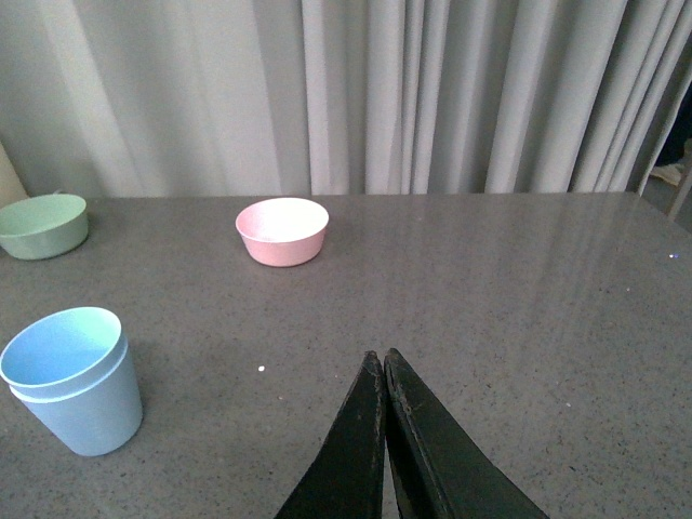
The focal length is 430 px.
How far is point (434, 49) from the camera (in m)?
0.591
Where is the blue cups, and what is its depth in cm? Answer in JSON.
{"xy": [75, 378], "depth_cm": 28.0}
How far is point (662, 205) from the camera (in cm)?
70.4
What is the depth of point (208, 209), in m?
0.680
